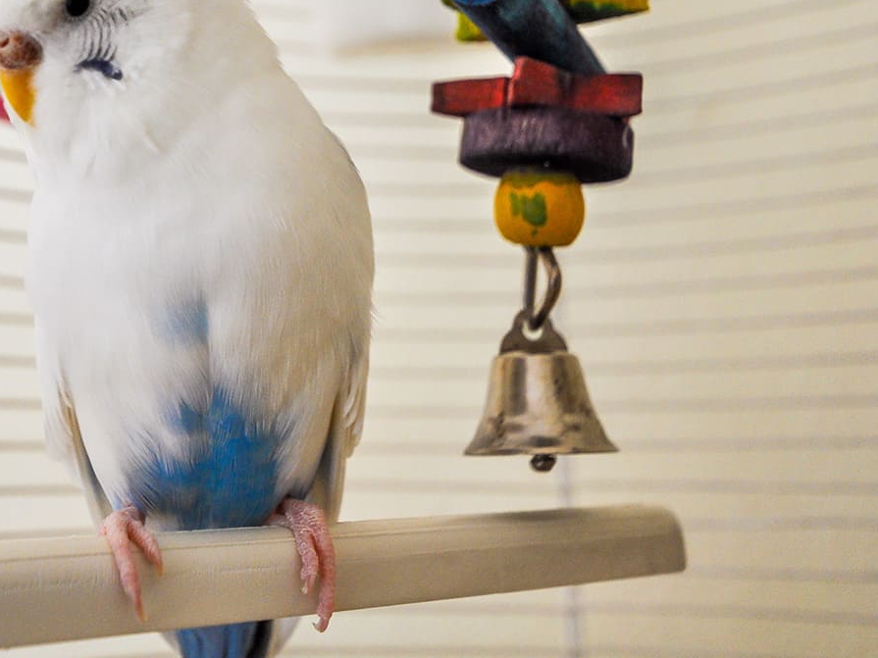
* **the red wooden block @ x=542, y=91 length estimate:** 4.5 centimetres
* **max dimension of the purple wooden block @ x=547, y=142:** 3.7 centimetres
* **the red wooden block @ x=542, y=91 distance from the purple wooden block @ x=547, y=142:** 1.1 centimetres
